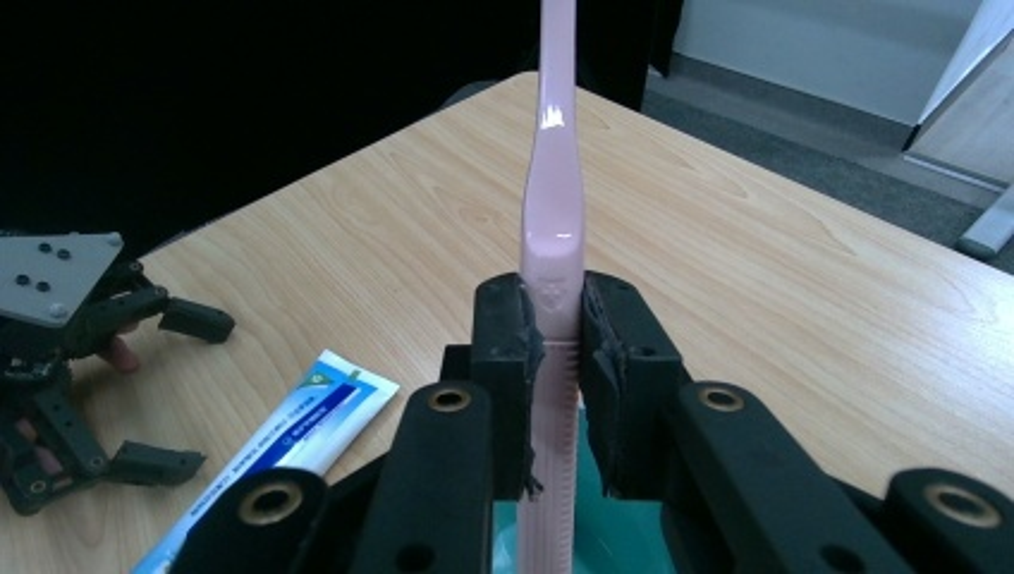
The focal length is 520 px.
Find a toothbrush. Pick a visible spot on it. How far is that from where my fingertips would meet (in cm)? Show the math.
Where the fingertips would meet: at (547, 316), depth ≈ 11.2 cm
Toothbrush: at (551, 412), depth ≈ 9.5 cm
Ahead = object depth - fingertip depth = 9.5 - 11.2 = -1.7 cm
Right of the fingertips ≈ -0.1 cm
Down from the fingertips ≈ 1.7 cm
Total distance = √(ahead² + right² + down²) = √((-1.7)² + (-0.1)² + 1.7²) = 2.4 cm
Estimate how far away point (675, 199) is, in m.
0.402
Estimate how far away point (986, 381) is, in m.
0.280
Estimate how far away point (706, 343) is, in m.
0.312
